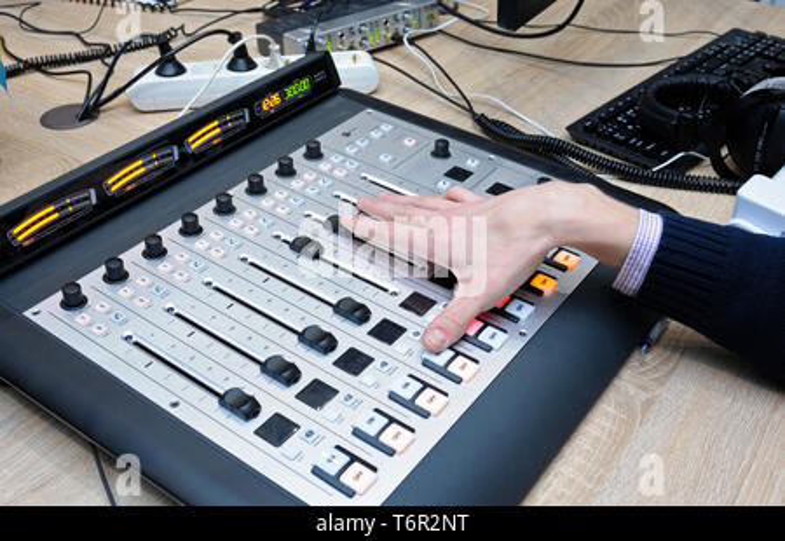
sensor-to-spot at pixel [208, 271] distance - 1.14 m
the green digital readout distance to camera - 1.37 m
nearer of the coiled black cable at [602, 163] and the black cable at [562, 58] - the coiled black cable
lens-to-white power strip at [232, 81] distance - 1.48 m
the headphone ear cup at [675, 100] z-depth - 1.49 m
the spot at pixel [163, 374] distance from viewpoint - 1.05 m
